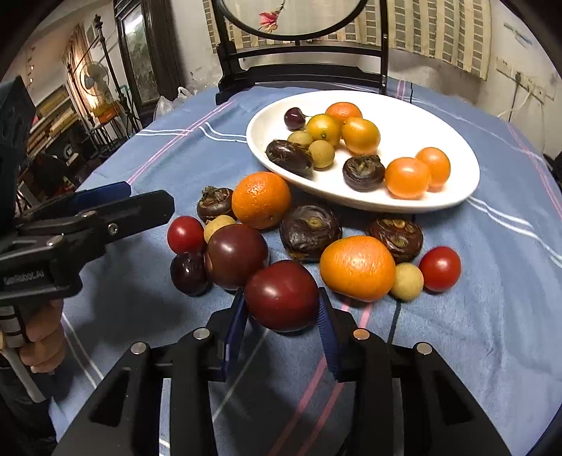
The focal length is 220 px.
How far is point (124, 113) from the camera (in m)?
1.46
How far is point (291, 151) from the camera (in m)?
0.16
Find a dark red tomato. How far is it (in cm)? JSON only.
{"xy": [236, 256], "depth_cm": 11.5}
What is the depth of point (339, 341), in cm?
7.3
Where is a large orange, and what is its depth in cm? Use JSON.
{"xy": [262, 199], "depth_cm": 14.2}
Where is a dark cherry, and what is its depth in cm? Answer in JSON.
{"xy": [294, 118], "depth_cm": 23.0}
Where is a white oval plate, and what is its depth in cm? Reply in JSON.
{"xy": [453, 147], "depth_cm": 17.7}
